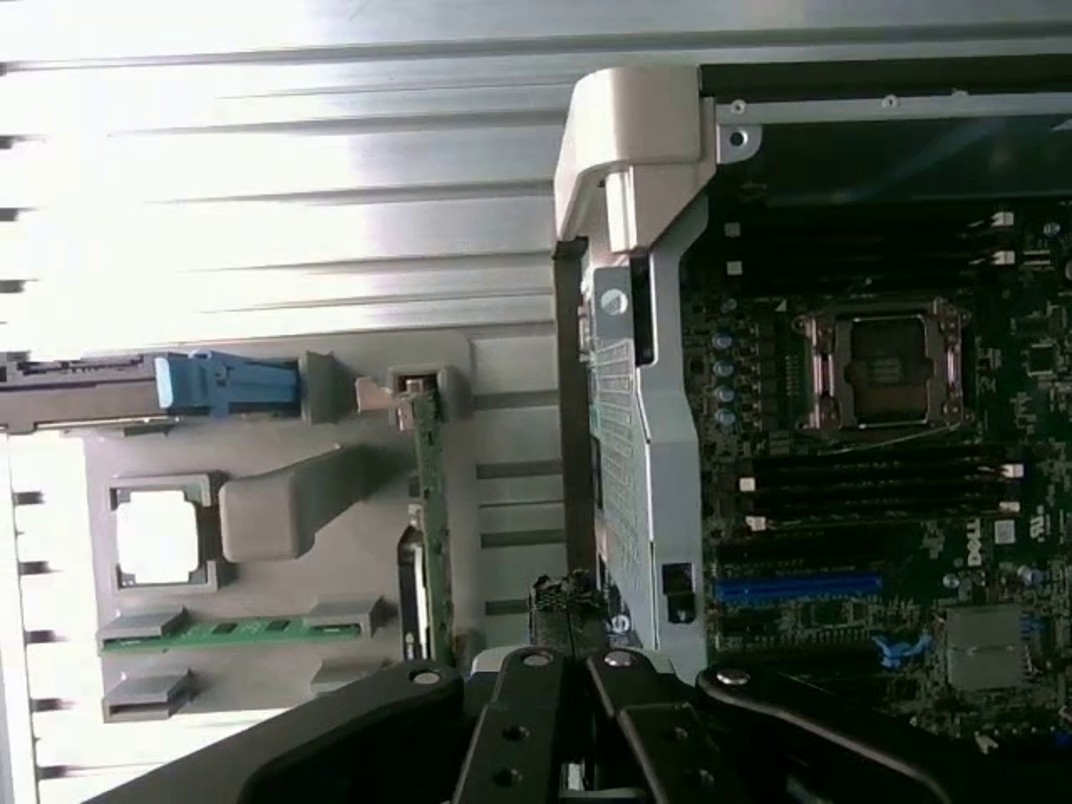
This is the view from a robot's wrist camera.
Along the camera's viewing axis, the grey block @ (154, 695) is 14 in out.
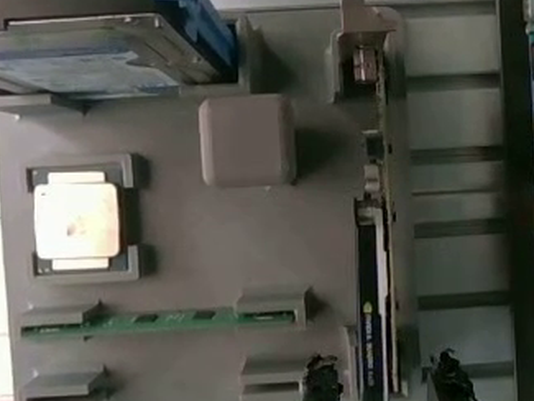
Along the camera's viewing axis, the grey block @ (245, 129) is 8 in out.
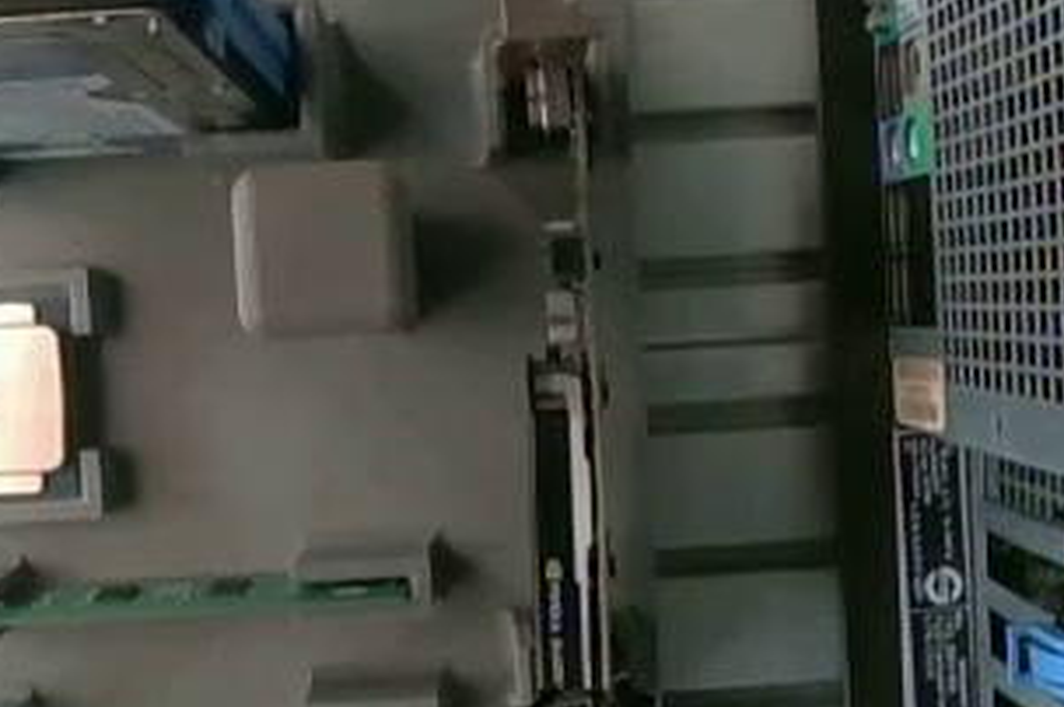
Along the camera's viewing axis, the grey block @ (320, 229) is 9 in out.
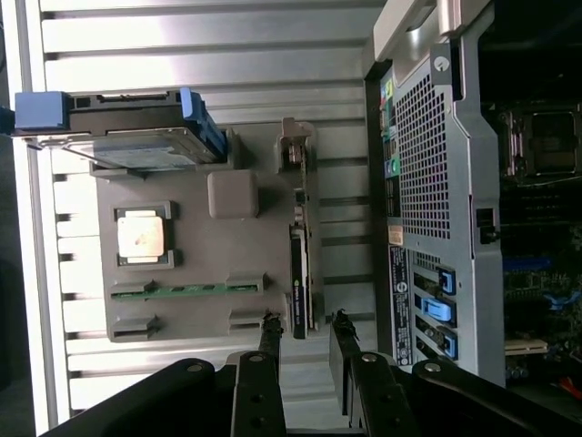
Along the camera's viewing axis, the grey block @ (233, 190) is 8 in out.
